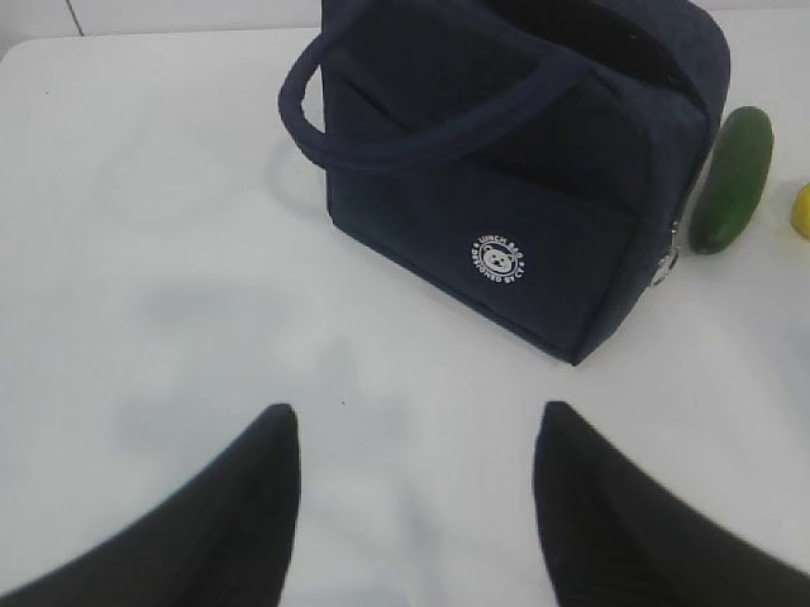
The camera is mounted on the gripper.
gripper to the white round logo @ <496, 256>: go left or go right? right
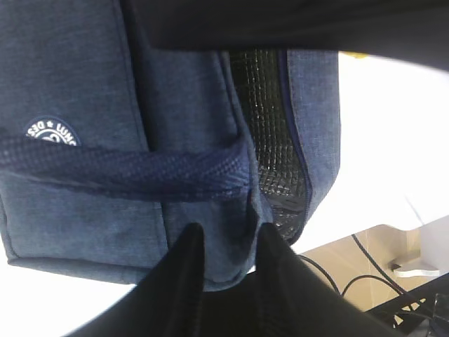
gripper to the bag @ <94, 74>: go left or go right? left
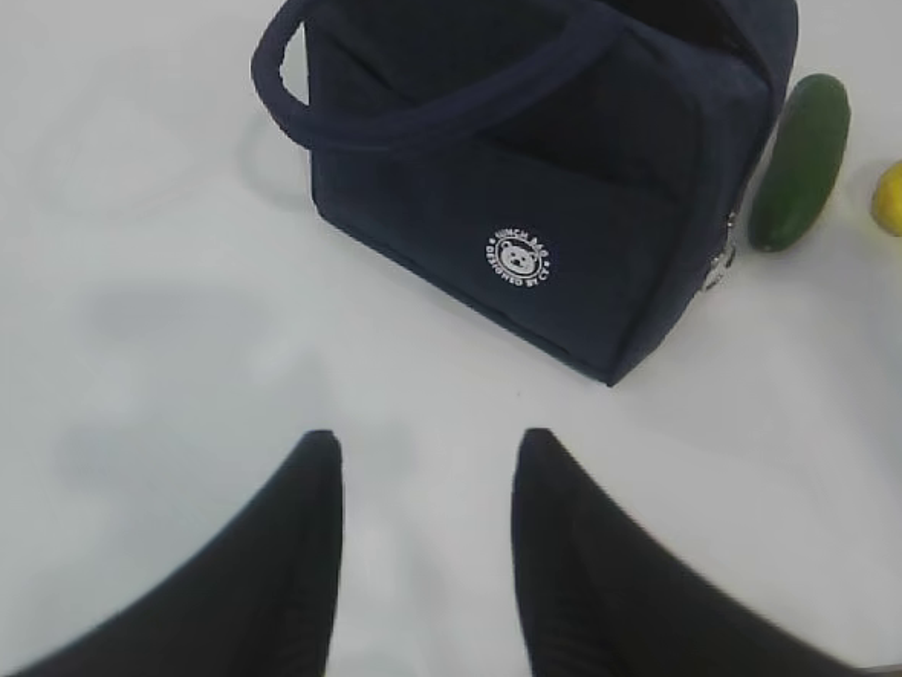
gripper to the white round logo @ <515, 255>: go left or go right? right
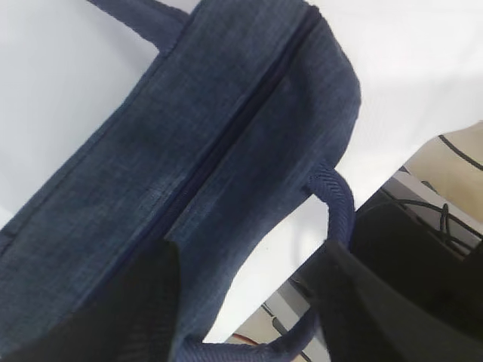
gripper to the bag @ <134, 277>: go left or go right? left
